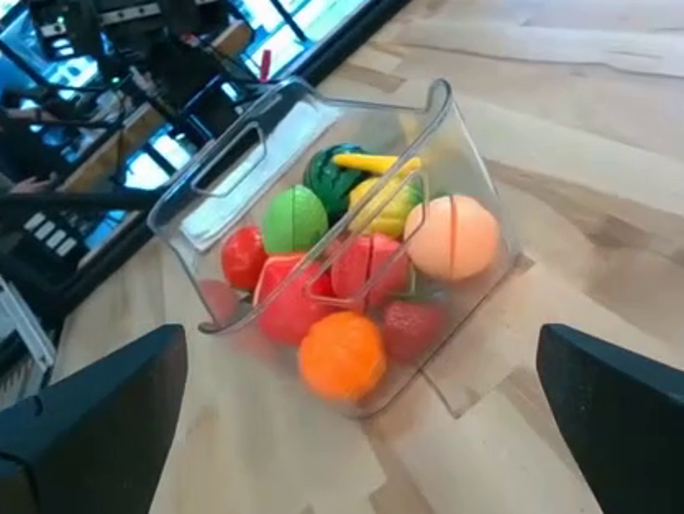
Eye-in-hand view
Prompt: Please report the distance between the lens and the point at column 218, row 32.
[A] 24.8 centimeters
[B] 54.2 centimeters
Response: [B] 54.2 centimeters

Prompt: What is the range offset of the point at column 135, row 214 behind the point at column 442, row 247?
[A] 27.8 centimeters
[B] 49.5 centimeters
[C] 8.8 centimeters
[D] 15.6 centimeters
Response: [B] 49.5 centimeters

Prompt: State how much farther from the camera the point at column 197, row 419 is than the point at column 514, row 470.
[A] 16.4 centimeters
[B] 7.6 centimeters
Response: [A] 16.4 centimeters

Prompt: Which one is less deep in the scene, the point at column 23, row 176 or the point at column 502, row 38?
[A] the point at column 23, row 176
[B] the point at column 502, row 38
Response: [B] the point at column 502, row 38

Prompt: What distance is there between the point at column 218, row 32 and the point at column 197, row 419?
[A] 38.1 centimeters
[B] 77.8 centimeters
Response: [A] 38.1 centimeters

Prompt: Could you tell me how far apart the point at column 23, row 176 and the point at column 442, row 247 really are?
[A] 211.6 centimeters
[B] 416.9 centimeters
Response: [A] 211.6 centimeters

